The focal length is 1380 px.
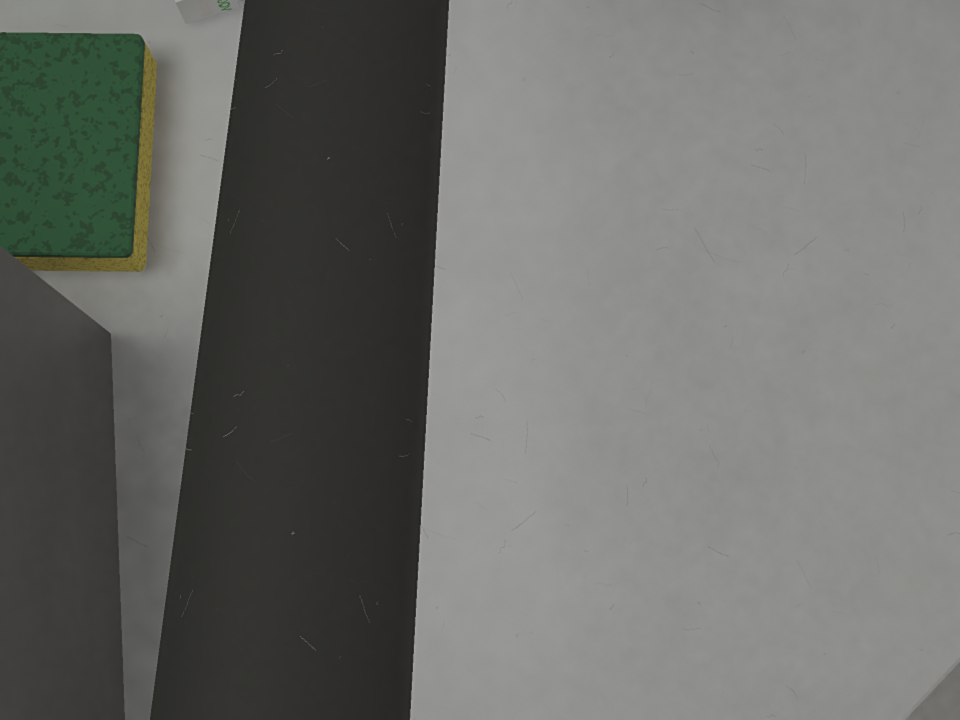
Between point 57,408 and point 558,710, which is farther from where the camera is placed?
point 558,710

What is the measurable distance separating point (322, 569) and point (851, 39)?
1.758ft

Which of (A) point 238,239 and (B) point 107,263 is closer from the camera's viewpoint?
(A) point 238,239

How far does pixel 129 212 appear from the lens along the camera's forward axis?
62.9 cm

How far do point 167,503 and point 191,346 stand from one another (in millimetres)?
74

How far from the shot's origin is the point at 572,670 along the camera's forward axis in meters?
0.625

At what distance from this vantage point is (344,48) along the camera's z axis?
0.269m

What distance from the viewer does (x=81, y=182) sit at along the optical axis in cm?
63.2

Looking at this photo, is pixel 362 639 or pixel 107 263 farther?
pixel 107 263

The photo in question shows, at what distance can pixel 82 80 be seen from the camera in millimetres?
641

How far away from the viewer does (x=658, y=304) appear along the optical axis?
2.152ft

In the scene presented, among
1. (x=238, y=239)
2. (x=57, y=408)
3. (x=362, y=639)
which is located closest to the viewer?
(x=362, y=639)

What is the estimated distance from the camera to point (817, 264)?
0.660 metres

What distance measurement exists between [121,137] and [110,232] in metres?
0.045

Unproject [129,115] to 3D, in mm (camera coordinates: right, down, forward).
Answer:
(-162, -113, 638)

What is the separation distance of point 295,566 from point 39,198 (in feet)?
1.482

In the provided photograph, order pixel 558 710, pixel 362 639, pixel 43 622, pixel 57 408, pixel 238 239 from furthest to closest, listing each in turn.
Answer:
pixel 558 710
pixel 57 408
pixel 43 622
pixel 238 239
pixel 362 639

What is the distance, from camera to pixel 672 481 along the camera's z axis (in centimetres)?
64.1

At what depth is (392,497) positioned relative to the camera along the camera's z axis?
0.789 feet

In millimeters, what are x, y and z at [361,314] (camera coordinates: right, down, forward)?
(-21, -8, 248)

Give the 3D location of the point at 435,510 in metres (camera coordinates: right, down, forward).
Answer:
(-0.021, 0.069, 0.637)

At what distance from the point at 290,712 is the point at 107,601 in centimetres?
41.5

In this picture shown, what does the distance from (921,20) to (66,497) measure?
46.2cm
